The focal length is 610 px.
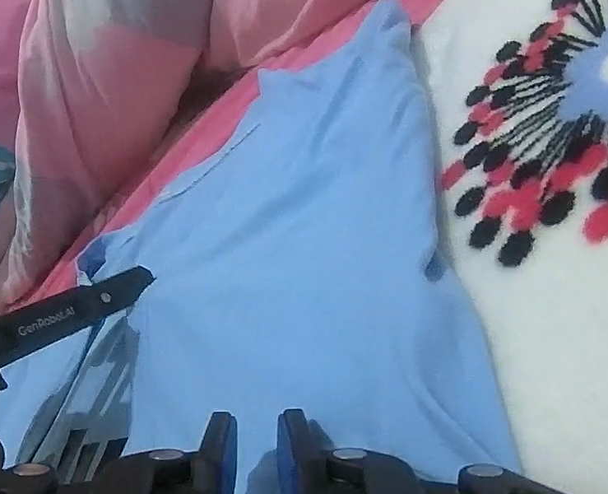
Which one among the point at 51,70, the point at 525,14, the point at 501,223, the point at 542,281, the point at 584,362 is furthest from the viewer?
the point at 51,70

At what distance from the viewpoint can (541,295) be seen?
0.131m

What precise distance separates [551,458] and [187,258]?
22.5cm

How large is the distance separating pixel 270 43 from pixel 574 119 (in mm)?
314

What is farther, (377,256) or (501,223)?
(377,256)

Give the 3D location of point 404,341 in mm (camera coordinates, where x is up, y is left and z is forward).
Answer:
(-23, -25, 149)

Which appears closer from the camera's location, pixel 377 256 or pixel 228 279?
pixel 377 256

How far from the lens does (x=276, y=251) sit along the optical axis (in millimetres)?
230

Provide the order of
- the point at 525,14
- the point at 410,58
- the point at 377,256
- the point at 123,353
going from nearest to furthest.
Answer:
the point at 377,256 < the point at 525,14 < the point at 410,58 < the point at 123,353

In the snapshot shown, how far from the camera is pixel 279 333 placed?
18.8cm

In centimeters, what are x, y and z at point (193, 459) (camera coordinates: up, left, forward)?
(-3.6, 1.8, 9.9)

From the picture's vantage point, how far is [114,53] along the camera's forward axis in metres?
0.456

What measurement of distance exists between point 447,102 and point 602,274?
4.52 inches

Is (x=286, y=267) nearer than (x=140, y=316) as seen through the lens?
Yes

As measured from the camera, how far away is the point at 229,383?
190 millimetres

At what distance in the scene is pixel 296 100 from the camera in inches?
12.01

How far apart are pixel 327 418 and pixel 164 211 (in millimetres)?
264

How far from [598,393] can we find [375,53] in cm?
19.2

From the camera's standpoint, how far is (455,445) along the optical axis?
0.117m

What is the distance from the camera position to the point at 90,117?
48.2 centimetres

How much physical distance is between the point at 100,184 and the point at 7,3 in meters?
0.193

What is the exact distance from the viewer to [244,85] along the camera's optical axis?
1.429 feet

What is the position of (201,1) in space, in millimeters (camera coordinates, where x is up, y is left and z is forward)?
(193, 77, 451)
